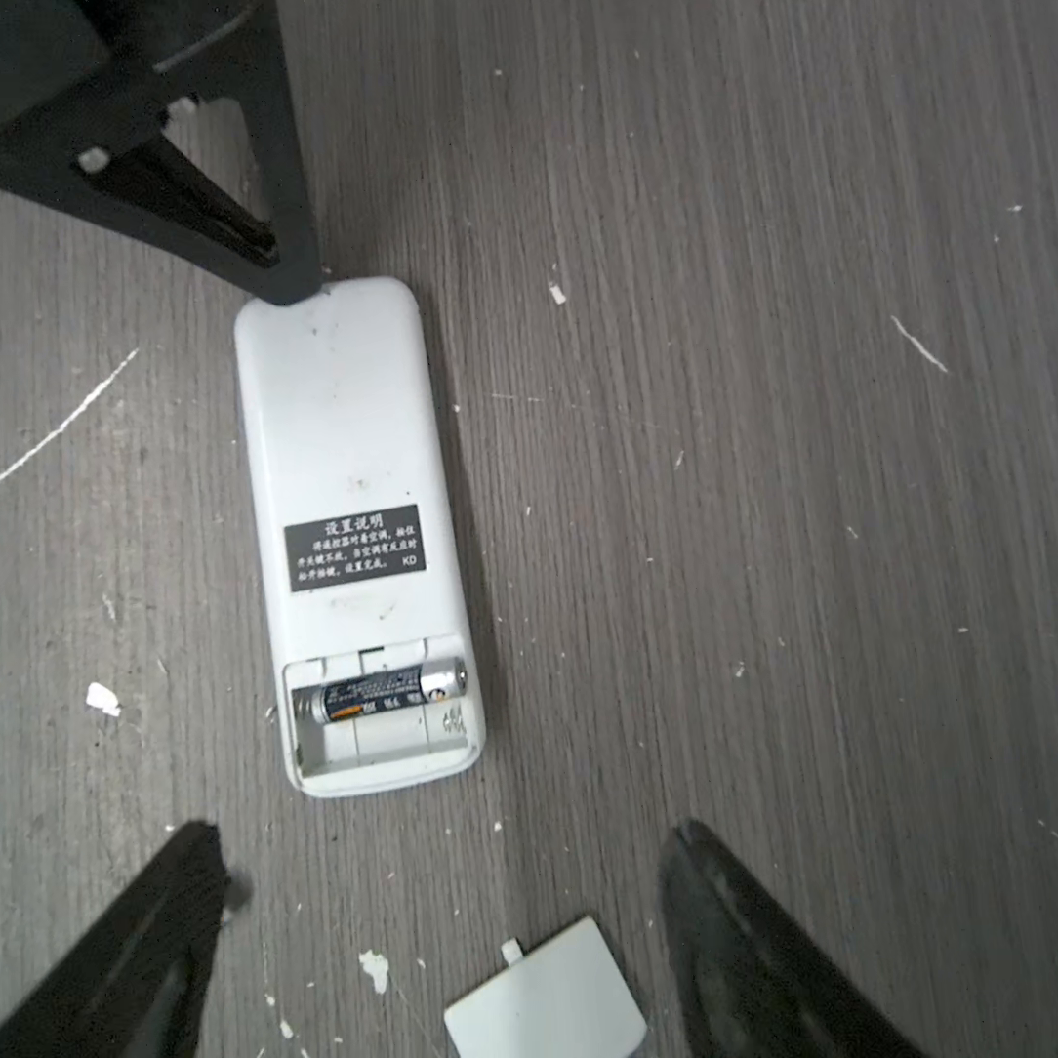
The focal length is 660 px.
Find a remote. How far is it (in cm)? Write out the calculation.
Location: (344, 415)
Edge pixels: (259, 553), (452, 522)
Apparent size = sqrt((452 - 259)**2 + (553 - 522)**2) = 195 px
Physical size ~ 5.3 cm
Distance from the camera = focal length * physical size / apparent size = 660 * 5.3 / 195 = 17.9 cm
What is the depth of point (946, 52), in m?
0.221
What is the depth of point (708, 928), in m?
0.081
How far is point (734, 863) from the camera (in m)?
0.079
